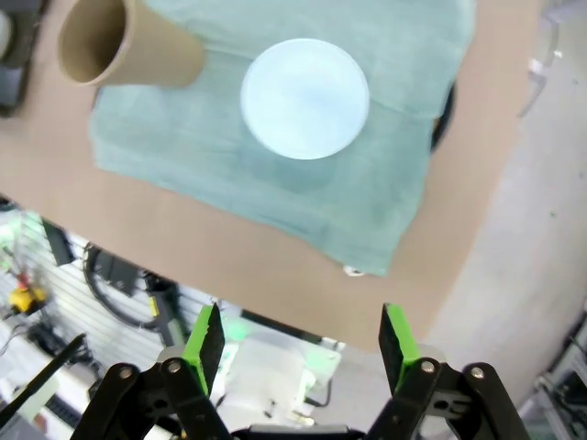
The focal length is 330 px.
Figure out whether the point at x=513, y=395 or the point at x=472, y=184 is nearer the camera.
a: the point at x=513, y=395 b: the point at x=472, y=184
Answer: b
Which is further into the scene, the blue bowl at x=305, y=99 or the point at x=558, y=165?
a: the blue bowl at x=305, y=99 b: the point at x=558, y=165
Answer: b
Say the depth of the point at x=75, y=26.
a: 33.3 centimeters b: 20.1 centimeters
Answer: b
